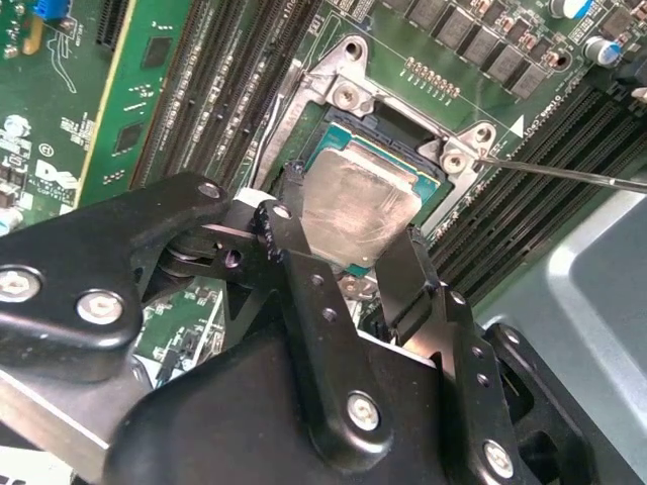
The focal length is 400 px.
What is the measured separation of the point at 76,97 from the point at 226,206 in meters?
0.081

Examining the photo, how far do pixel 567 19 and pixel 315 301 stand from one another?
0.121 meters

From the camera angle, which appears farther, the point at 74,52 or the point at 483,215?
the point at 483,215

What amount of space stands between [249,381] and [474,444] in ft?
0.128

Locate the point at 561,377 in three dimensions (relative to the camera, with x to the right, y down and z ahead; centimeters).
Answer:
(9.0, 5.1, 14.8)

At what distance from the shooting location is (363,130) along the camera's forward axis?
141 millimetres

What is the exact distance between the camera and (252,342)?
73mm

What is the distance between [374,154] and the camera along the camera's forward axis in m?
0.141

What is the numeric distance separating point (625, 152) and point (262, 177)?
0.136 metres

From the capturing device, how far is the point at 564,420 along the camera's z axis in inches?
3.51

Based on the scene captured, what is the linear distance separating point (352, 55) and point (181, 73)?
2.23 inches

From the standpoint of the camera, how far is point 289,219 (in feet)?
0.363

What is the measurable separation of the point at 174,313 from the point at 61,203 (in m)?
0.072

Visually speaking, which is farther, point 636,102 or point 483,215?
point 483,215

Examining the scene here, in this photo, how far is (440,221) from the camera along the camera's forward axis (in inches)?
6.53

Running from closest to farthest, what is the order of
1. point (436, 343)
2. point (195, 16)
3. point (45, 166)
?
point (436, 343), point (195, 16), point (45, 166)

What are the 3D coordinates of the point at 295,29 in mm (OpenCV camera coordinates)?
(-8, -66, 126)

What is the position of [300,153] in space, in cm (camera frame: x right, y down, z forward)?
(-0.8, -3.2, 14.8)

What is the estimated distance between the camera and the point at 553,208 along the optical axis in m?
0.162

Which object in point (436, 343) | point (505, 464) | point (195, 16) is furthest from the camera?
point (195, 16)

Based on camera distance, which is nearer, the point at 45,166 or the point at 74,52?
the point at 74,52

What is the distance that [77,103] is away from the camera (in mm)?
141

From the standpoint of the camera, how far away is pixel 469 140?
0.476ft
